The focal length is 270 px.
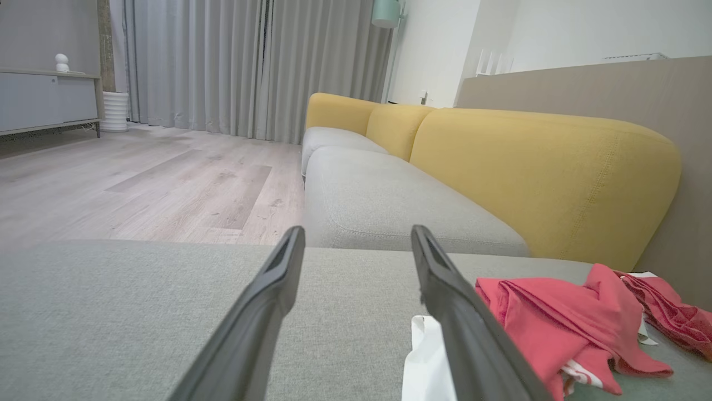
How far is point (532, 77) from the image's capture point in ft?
3.992

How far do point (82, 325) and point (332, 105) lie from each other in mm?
2665

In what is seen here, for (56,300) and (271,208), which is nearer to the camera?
(56,300)

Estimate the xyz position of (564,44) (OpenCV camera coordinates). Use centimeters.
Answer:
(105.3, -85.2, 132.0)

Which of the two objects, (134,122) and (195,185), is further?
(134,122)

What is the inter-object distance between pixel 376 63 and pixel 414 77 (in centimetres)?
106.8

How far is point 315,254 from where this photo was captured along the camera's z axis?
390 millimetres

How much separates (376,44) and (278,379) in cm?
374.3

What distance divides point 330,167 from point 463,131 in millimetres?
603

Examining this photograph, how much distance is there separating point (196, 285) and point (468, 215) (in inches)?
26.47

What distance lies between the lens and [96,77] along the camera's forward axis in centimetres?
200.1

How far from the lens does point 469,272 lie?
1.327 feet

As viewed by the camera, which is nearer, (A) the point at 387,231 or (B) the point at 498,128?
(A) the point at 387,231

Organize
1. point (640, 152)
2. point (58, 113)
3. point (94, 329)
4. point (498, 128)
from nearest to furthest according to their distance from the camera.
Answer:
point (94, 329) < point (640, 152) < point (498, 128) < point (58, 113)

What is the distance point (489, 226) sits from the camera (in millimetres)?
726

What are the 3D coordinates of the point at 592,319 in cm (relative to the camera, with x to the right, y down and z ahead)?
(21.7, 9.7, 24.1)

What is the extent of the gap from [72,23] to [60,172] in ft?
5.324

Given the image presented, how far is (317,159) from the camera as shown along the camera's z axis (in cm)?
127.4

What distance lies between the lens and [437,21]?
2.118 meters

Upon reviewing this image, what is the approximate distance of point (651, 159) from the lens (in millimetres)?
615

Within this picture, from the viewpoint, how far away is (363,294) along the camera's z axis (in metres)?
0.311

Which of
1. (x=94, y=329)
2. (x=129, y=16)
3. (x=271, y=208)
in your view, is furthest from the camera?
(x=129, y=16)

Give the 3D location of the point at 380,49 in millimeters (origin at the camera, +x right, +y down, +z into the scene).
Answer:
(291, -1992, 3267)
